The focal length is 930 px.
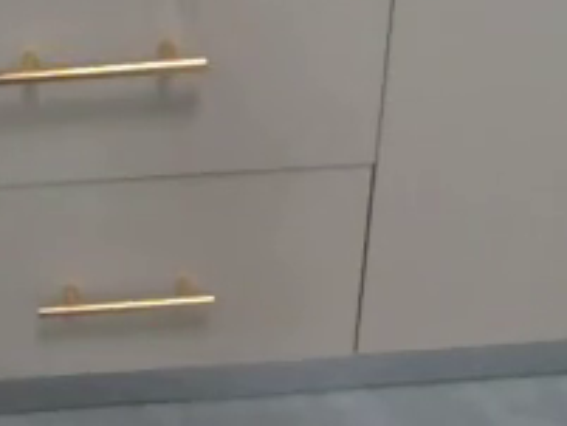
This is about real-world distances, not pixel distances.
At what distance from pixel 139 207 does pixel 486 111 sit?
27.3 cm

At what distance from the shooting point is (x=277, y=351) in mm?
841

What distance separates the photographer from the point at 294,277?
30.88 inches

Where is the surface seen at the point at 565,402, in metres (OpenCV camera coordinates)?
(0.273, 0.185, 0.908)

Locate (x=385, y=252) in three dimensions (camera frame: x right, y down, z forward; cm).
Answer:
(8.4, 3.5, 78.5)

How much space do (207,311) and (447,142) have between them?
24.9 cm

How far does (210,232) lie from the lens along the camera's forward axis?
741 mm

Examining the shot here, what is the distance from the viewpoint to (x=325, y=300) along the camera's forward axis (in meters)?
0.81

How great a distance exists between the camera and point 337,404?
35.40 inches

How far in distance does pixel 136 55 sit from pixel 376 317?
341mm

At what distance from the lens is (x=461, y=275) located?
0.81 metres

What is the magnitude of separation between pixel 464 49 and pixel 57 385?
495 millimetres

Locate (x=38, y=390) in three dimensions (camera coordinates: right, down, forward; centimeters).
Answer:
(-24.3, 17.6, 88.5)

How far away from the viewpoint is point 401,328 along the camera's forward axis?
0.85 m

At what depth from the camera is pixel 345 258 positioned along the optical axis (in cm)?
77.8

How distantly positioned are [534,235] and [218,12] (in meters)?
0.34

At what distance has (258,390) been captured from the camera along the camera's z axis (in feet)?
2.98

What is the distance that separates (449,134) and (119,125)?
9.81 inches
